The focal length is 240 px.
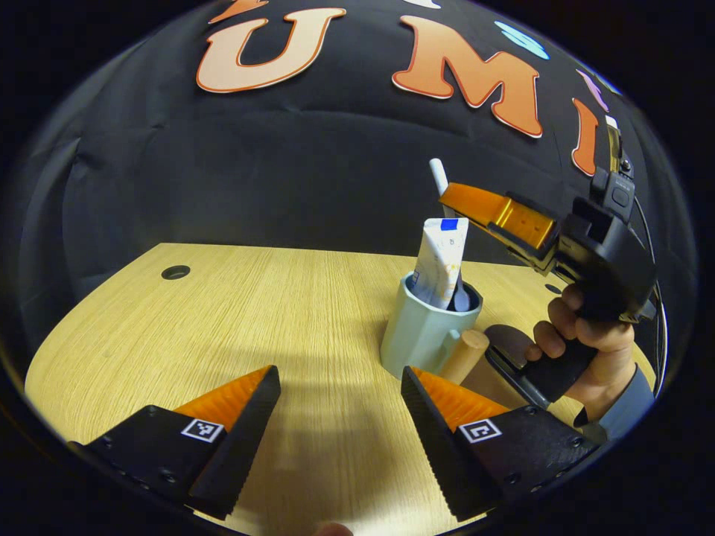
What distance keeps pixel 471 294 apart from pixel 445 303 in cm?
5.3

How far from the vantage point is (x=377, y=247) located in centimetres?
51.7

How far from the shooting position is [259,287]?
1.173 feet

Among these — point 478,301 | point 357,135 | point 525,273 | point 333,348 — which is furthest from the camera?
point 525,273

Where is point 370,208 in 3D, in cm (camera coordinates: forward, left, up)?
(46.6, -2.8, 13.5)

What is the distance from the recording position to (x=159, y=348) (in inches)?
7.84

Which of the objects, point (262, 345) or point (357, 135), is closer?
point (262, 345)

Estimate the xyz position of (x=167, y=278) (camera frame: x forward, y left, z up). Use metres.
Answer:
(0.335, 0.347, -0.020)

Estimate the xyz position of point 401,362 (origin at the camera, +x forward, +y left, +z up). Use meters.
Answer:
(0.217, -0.045, -0.105)

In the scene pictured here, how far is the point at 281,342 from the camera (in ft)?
0.847

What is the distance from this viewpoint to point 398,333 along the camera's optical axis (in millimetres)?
215

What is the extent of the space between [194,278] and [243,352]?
22.0 centimetres

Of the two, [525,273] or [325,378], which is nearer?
[325,378]

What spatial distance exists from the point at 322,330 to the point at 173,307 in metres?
0.232

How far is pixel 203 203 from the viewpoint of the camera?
1.360 ft

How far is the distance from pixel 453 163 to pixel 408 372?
17.97 inches

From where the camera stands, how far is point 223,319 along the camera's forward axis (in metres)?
0.276

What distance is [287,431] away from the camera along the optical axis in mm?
154

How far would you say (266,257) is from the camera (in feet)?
1.501

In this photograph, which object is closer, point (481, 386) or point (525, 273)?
point (481, 386)

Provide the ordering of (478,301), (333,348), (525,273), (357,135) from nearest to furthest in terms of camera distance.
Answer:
(478,301) → (333,348) → (357,135) → (525,273)

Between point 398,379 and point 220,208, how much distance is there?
478mm

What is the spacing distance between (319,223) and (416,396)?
0.420 metres
